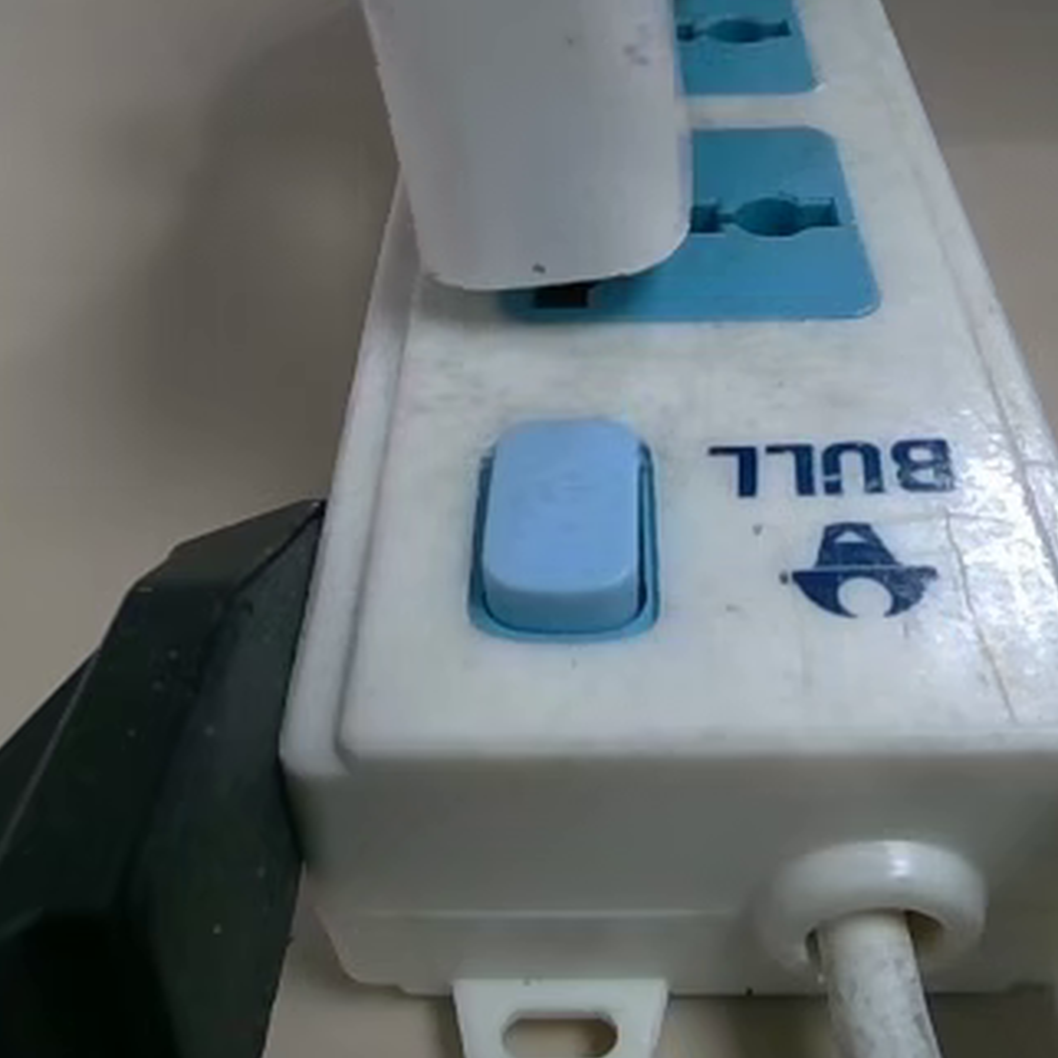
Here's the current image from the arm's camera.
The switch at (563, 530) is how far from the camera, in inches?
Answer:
~3.5 inches.
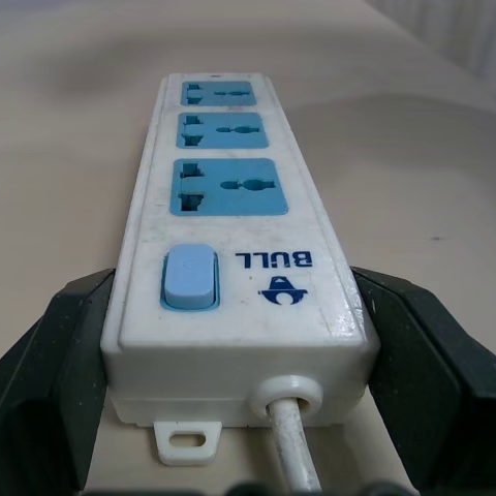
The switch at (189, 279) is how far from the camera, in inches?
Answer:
~3.4 inches.
